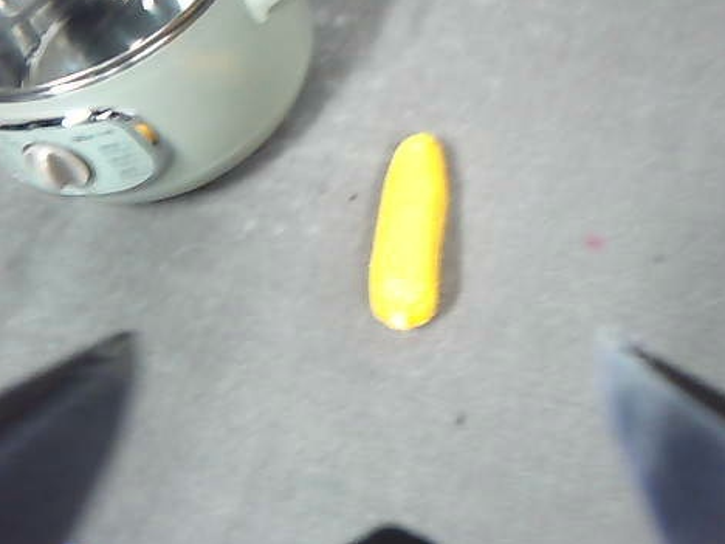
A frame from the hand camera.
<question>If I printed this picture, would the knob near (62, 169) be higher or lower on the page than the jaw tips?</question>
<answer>Higher.</answer>
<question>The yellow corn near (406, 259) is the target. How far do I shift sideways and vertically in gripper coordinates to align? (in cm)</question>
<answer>1.5 centimeters to the right and 9.9 centimeters down.</answer>
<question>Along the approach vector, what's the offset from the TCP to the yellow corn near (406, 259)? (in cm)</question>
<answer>Approx. 25.4 centimeters.</answer>
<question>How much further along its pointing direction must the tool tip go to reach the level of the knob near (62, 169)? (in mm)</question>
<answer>Approx. 292 millimeters.</answer>
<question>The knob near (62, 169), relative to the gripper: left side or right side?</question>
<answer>Left.</answer>
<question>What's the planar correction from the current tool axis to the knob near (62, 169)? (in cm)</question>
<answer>19.4 centimeters to the left and 5.6 centimeters down.</answer>
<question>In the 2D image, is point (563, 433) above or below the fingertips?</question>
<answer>Below.</answer>
